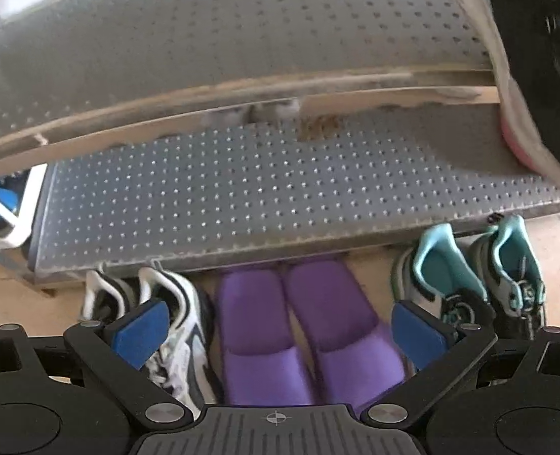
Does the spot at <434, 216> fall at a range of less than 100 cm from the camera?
Yes
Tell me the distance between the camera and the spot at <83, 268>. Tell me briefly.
Close to 46.7 cm.
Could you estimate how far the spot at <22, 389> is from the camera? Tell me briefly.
Roughly 6.0 cm.
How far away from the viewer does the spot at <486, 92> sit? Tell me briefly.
Looks like 23.6 cm.
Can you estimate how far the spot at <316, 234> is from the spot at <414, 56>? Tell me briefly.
Close to 26.4 cm.
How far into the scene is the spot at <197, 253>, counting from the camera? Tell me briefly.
About 46.5 cm from the camera.
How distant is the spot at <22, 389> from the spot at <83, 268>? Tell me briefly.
About 46.1 cm, straight-line.
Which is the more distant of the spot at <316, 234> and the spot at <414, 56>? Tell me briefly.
That would be the spot at <316, 234>.
